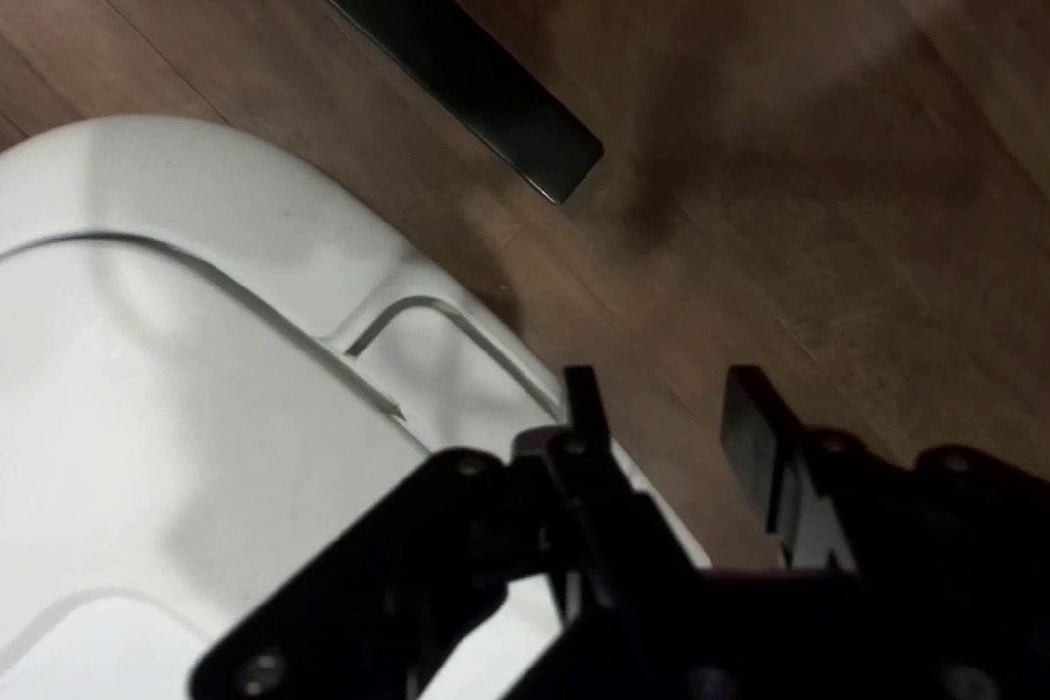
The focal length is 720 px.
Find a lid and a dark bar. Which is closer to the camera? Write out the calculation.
Lid: pixel (82, 385), depth ≈ 20.8 cm
Dark bar: pixel (495, 100), depth ≈ 73.5 cm
Depths: 20.8 < 73.5
Closer: lid
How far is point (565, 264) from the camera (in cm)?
84.4
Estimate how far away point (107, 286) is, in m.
0.207
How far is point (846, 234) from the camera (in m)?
0.895
